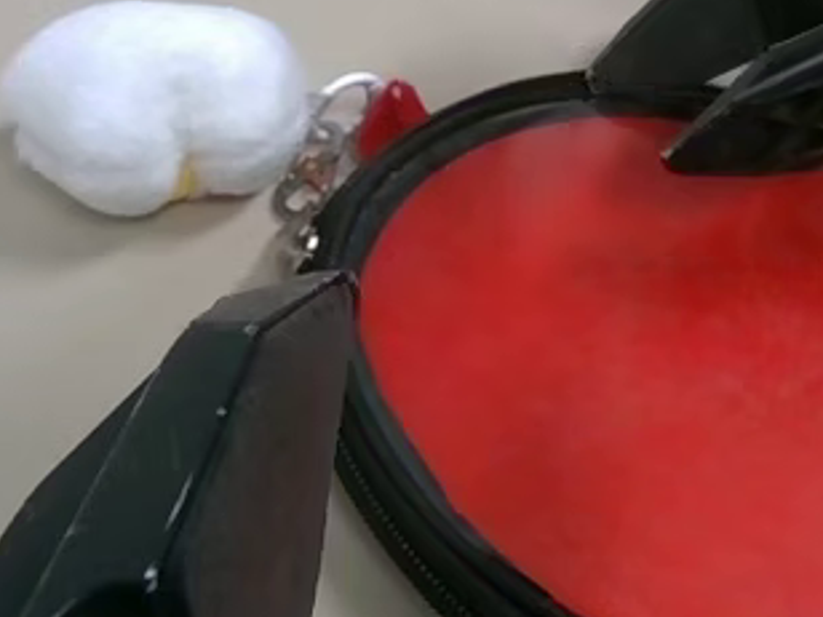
Looking at the picture, what's the actual width of the small white plush charm at (x=145, y=105), in meters? Roughly is fine.
Answer:
0.06
Work out how far the small white plush charm at (x=145, y=105) is from the camera's viewpoint. Report lengths in meters. Roughly is fine.
Answer:
0.22
